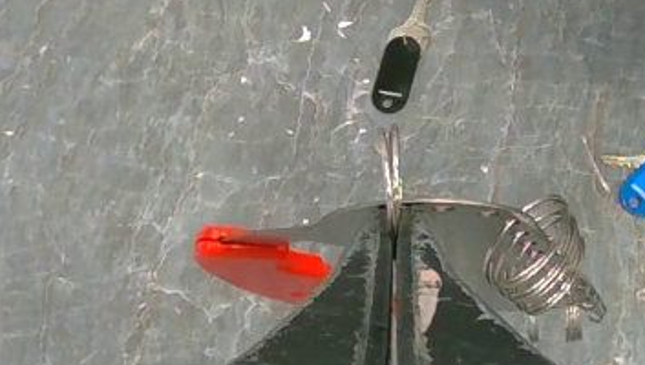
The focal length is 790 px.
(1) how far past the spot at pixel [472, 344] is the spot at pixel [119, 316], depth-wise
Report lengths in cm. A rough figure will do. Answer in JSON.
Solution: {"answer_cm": 37}
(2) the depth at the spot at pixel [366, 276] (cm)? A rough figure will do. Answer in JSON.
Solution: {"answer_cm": 11}
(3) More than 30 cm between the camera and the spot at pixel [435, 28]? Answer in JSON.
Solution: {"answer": true}
